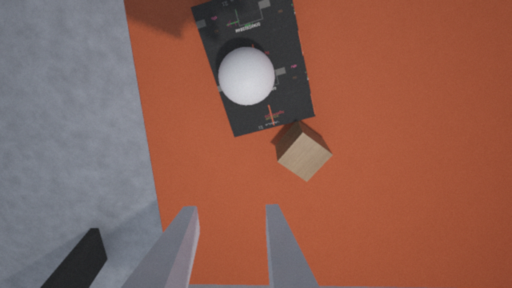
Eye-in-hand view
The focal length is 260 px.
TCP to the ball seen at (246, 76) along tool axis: 19.5cm
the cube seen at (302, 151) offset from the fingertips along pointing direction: 22.1cm
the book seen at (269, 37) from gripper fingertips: 27.1cm
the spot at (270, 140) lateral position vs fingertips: 3.7cm to the right
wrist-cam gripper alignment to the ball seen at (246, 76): 0.3cm to the right, then 2.8cm up
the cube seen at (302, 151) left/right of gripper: right
